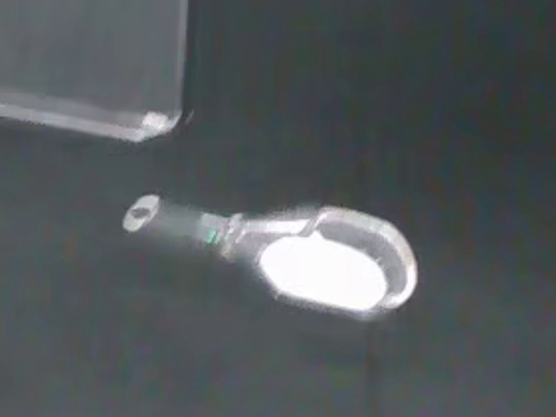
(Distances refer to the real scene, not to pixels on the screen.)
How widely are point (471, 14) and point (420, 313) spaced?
164mm

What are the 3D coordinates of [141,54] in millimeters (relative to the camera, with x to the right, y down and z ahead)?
(-55, -62, 482)

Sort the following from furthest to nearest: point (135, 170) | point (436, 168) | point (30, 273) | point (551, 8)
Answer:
point (551, 8) > point (436, 168) > point (135, 170) > point (30, 273)

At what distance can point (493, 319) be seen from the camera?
18.40 inches

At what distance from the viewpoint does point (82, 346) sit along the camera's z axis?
40.6 cm

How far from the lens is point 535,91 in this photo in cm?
54.1

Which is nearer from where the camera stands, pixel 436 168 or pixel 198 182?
pixel 198 182

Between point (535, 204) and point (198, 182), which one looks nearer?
point (198, 182)

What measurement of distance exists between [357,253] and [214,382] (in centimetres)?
7.4

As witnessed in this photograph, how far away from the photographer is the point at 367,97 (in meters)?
0.508

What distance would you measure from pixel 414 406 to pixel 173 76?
15.9 centimetres

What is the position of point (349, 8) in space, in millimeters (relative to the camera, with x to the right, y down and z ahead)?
(31, -88, 533)

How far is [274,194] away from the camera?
1.528 ft

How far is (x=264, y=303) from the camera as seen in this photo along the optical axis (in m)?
0.438

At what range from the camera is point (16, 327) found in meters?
0.402

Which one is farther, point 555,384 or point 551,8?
point 551,8

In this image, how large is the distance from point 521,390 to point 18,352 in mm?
184

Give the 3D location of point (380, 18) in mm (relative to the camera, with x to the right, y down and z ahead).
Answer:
(45, -84, 535)

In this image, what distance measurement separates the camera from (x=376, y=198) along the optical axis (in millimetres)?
481

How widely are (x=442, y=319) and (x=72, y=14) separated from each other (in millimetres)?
189

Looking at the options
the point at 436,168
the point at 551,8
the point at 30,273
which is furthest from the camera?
the point at 551,8

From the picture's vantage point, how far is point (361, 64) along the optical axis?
517 millimetres

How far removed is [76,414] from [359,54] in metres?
0.211
